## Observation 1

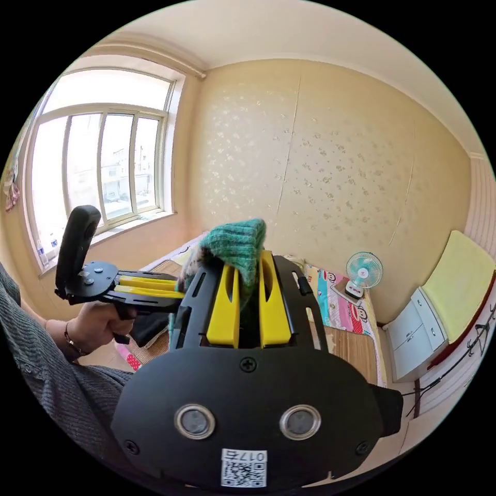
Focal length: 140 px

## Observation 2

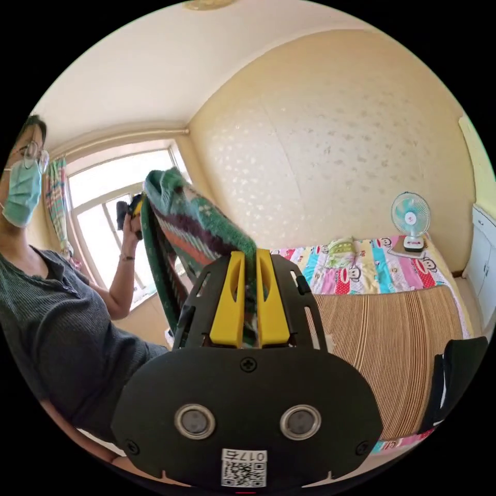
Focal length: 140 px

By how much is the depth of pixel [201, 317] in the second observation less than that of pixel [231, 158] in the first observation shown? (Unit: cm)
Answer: 137
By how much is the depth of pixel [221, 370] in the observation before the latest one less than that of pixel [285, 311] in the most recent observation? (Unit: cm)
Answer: 3
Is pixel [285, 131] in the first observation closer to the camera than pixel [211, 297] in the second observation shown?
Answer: nope
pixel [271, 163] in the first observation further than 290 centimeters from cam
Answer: nope
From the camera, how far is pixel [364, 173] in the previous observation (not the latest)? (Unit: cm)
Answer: 98
